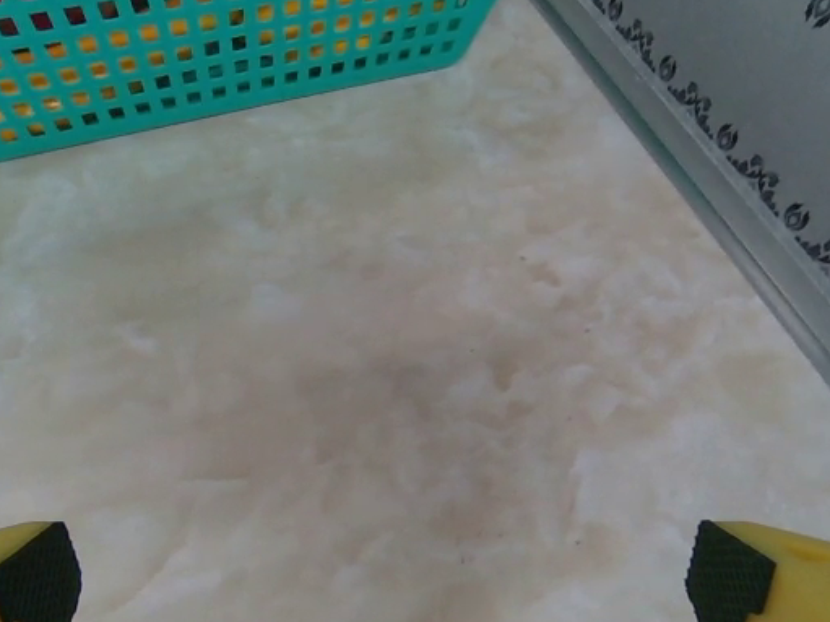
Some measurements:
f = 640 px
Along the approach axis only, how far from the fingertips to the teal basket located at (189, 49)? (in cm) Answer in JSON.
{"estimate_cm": 19.9}

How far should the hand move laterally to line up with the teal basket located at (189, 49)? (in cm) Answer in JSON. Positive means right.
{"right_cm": -7.5}

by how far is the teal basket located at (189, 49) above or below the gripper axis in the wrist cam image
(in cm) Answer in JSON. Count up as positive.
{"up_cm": 5.7}

